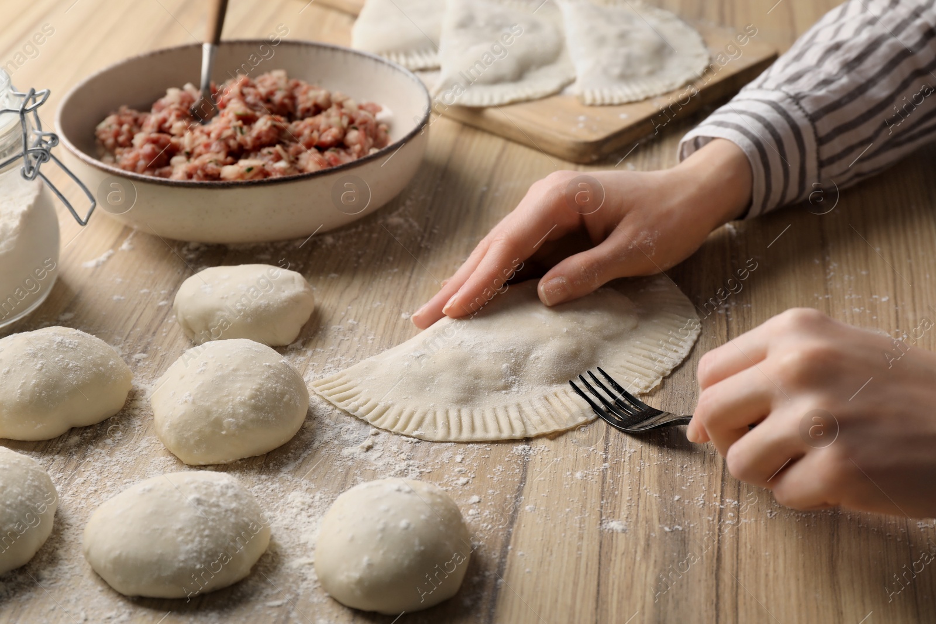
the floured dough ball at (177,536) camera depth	0.458 m
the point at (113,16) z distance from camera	0.867 m
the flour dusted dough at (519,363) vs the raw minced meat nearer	The flour dusted dough
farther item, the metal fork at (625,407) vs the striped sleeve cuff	The striped sleeve cuff
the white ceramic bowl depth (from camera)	0.595 m
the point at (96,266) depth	0.620 m
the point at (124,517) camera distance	0.463 m
